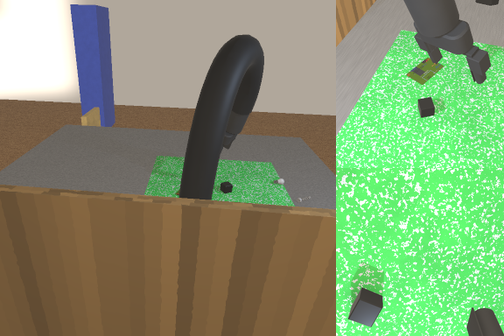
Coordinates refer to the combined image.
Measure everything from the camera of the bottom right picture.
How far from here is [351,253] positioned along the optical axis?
0.672 ft

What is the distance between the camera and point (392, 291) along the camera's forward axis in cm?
22.9

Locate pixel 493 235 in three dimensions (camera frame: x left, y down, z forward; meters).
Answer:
(-0.101, -0.022, 0.240)

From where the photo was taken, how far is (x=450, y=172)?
20.6cm

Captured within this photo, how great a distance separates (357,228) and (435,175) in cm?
10.9

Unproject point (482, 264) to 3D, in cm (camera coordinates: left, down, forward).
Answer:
(-8.8, 1.8, 24.8)

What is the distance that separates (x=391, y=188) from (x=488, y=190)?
122 mm

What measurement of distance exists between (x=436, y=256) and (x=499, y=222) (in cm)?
9.8

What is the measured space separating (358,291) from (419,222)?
0.117m

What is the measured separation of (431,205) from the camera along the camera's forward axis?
0.692 ft

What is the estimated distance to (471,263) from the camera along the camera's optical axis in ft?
0.799

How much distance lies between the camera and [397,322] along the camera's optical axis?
243 millimetres

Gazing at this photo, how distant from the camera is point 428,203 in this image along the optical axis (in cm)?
20.9

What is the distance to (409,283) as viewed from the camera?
0.232 m
